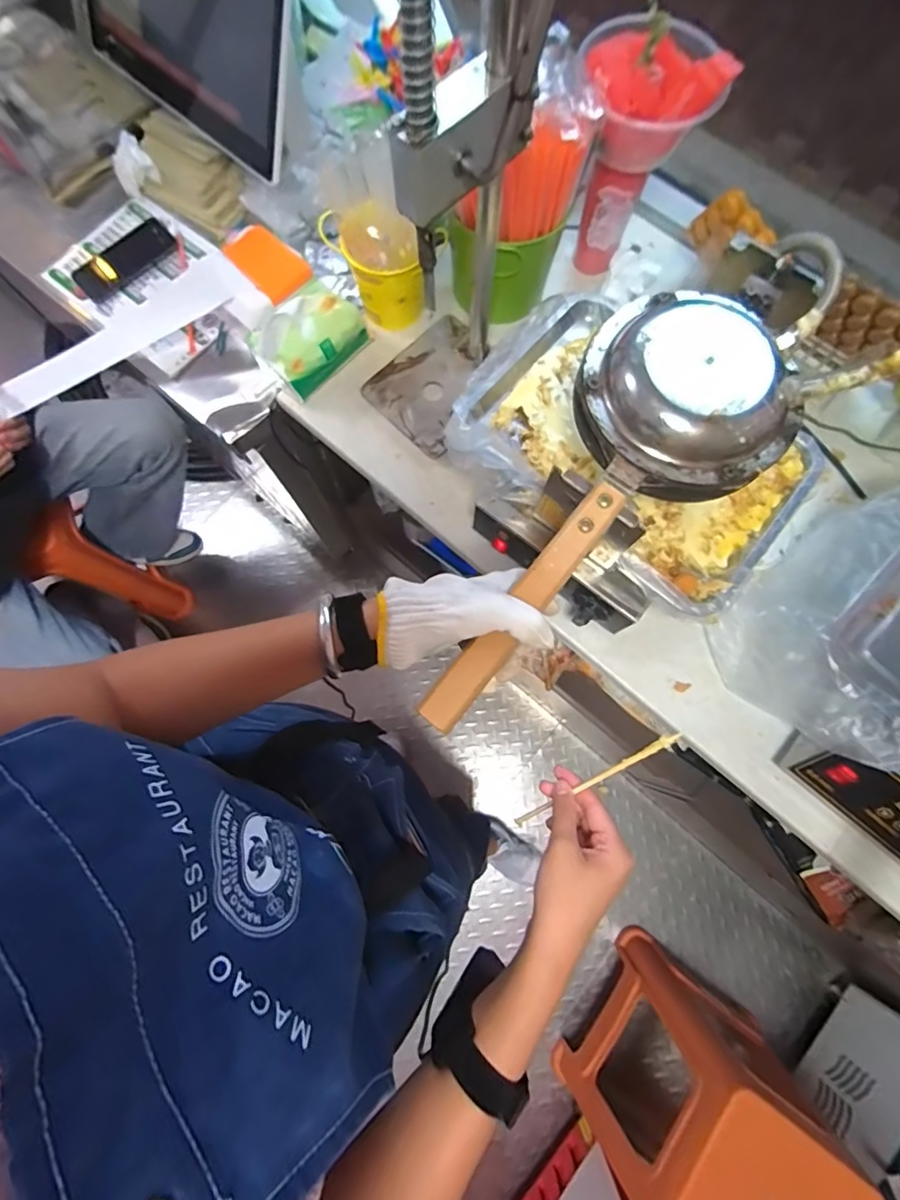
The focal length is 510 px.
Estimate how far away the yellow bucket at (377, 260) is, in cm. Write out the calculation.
Opposite edges: (328, 210), (400, 332)
Real span ≈ 18.7 cm
Span in the image = √((400 - 328)² + (332 - 210)²) = 142 px
Distance from the camera = focal length · real span / span in the image = 510 · 18.7 / 142 = 67.2 cm
